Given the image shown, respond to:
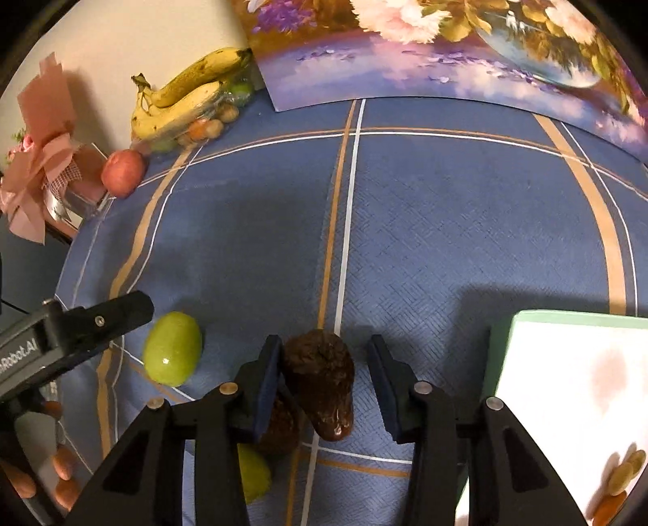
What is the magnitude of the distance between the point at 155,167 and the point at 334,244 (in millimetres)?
332

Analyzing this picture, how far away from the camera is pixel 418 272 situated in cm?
12.7

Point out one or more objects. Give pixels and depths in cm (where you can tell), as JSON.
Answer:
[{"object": "dark brown fruit", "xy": [320, 380], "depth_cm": 9.7}, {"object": "large green fruit", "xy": [173, 348], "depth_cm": 12.5}, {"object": "white-green tray", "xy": [567, 405]}]

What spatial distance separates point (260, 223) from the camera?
17.0 cm

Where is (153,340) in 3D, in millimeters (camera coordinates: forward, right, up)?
(125, -106, -39)

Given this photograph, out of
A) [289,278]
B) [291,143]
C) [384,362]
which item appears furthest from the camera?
[291,143]

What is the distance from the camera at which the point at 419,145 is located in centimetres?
15.8

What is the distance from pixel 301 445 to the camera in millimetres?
112

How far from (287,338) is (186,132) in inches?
11.68

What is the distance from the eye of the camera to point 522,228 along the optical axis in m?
0.114

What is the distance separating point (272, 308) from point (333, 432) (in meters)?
0.079

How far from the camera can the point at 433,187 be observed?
141 mm

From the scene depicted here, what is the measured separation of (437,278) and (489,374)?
58mm

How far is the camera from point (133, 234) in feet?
0.758

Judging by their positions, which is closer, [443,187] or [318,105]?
[443,187]

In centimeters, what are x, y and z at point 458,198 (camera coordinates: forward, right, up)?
(13.4, 8.5, 5.0)

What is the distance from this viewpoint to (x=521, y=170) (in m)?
0.127

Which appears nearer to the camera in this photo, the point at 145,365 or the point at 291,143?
the point at 145,365
